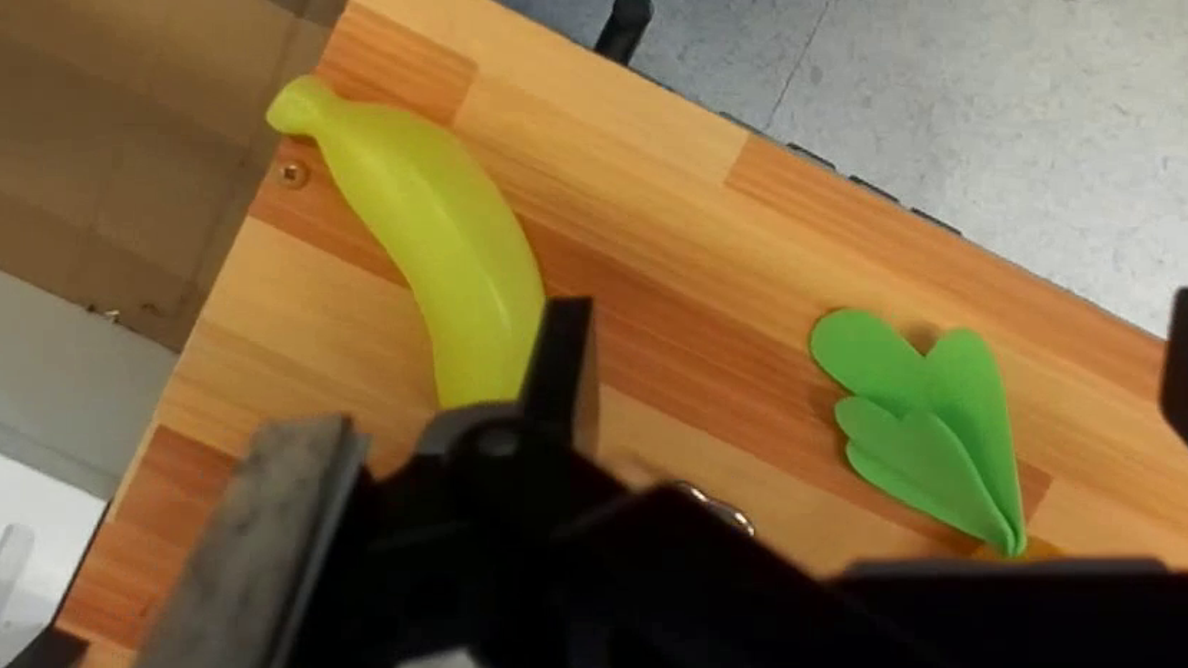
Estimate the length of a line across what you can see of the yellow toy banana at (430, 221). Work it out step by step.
Actual span ≈ 3.0 cm
Edges: (385, 250), (494, 183)
Span in pixels = √((494 - 385)² + (250 - 183)²) = 128 px
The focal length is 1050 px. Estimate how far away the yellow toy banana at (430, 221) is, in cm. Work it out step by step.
Depth = focal length × actual span / span in pixels = 1050 × 3.0 / 128 = 24.6 cm
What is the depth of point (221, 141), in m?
0.357
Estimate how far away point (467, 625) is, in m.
0.104
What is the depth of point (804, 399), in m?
0.279
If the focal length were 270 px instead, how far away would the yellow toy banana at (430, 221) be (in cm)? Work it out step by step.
Depth = focal length × actual span / span in pixels = 270 × 3.0 / 128 = 6.3 cm
